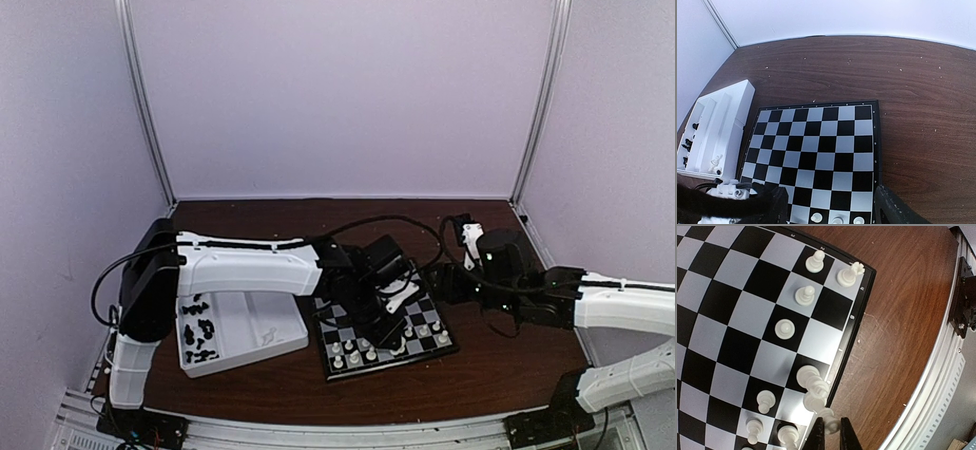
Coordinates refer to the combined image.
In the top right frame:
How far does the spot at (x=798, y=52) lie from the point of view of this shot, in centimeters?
50.1 cm
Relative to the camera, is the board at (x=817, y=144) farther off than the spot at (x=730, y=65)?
No
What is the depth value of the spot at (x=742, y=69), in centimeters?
54.4 cm
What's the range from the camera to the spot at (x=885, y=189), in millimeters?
84 mm
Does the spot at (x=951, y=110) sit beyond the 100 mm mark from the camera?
Yes
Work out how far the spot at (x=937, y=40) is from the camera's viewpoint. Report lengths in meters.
0.400 m
